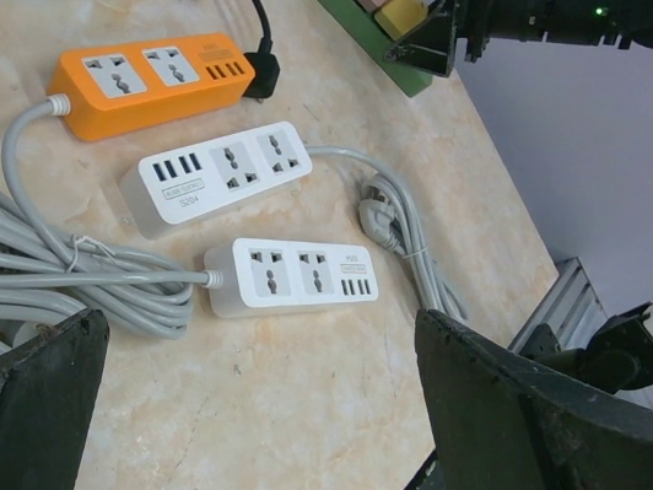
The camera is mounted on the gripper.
[request] If the white power strip at <201, 177> were shoved to the left across the picture, would it head toward the edge or the middle?
[reply] the edge
[request] Once the photo is flipped left to right, which side of the frame holds the white power strip at <201, 177>, left or right?
[reply] right
[request] Which side of the orange power strip at <136, 85>, left or right as the camera sees it, would you poke so that it slides farther from the black plug?
[reply] right
[request] If tape were laid horizontally from the left edge of the picture, which would it reach only using more tape, the black plug or the orange power strip at <136, 85>?
[reply] the black plug
[request] If the picture were mirrored top-to-bottom, would the black plug then sit nearer the bottom edge than the white power strip at <201, 177>?
[reply] yes
[request] If a loop walks image rows from top to bottom, which of the black plug or the white power strip at <201, 177> does it hit first?
[reply] the black plug
